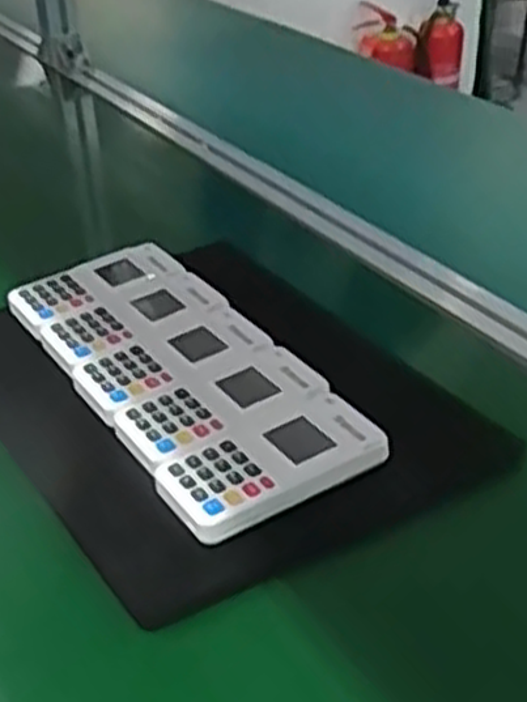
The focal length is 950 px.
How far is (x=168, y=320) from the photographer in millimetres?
655

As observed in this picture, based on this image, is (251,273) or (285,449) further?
(251,273)

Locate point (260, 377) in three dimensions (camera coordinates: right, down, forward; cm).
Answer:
(-0.2, 1.7, 58.6)

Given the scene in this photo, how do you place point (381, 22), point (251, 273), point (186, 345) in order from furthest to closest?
1. point (381, 22)
2. point (251, 273)
3. point (186, 345)

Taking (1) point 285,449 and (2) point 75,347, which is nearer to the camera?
(1) point 285,449

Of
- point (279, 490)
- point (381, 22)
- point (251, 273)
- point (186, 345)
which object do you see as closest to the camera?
point (279, 490)

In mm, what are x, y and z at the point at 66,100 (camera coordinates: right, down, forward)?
(-249, -310, 1246)

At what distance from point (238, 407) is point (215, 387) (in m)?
0.025

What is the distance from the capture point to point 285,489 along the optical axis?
503mm

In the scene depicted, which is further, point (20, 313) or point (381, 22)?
point (381, 22)

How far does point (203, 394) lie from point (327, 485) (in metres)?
0.105

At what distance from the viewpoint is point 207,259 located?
78.0cm

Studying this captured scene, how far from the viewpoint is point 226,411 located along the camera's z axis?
22.05 inches

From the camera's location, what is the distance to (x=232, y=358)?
60.3cm

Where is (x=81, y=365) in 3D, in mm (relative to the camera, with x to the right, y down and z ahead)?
(-117, 10, 614)

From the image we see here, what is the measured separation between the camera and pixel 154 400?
577 mm

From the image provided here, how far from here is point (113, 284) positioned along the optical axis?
0.705 meters

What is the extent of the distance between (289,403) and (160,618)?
6.08 inches

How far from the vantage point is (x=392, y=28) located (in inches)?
90.98

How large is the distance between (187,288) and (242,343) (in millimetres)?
87

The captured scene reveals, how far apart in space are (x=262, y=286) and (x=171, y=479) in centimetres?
26.6

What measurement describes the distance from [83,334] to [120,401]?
0.294 ft

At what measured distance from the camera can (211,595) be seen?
46.7 cm
